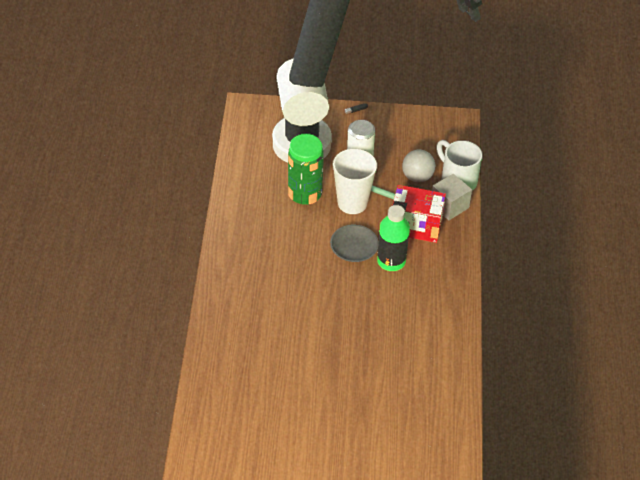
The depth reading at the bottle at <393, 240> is 2.49 m.
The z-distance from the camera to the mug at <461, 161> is 2.73 m.
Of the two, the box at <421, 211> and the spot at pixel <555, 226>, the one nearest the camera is the box at <421, 211>.
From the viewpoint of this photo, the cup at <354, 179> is 2.67 m away.
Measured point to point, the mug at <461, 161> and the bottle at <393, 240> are 0.32 m apart.
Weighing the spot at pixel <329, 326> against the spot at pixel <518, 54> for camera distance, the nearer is the spot at pixel <329, 326>.
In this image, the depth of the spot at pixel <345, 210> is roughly 2.65 m.
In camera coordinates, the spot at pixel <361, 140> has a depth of 2.61 m.
